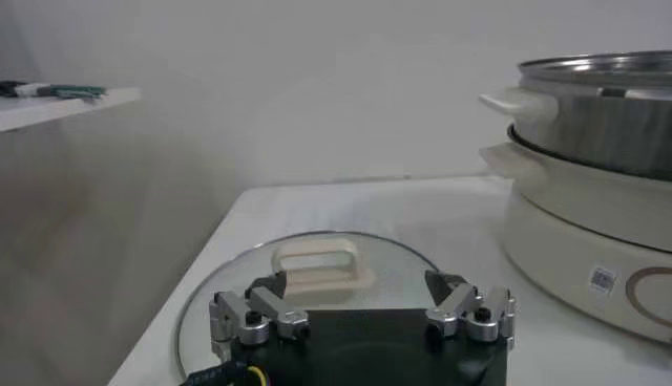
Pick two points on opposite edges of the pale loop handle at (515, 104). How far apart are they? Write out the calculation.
Real size: about 7.4 cm
Opposite edges: (481, 95), (556, 115)
Apparent size = sqrt((556 - 481)^2 + (115 - 95)^2) = 78 px
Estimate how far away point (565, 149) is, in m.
0.29
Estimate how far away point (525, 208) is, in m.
0.35
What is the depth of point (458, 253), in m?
0.43
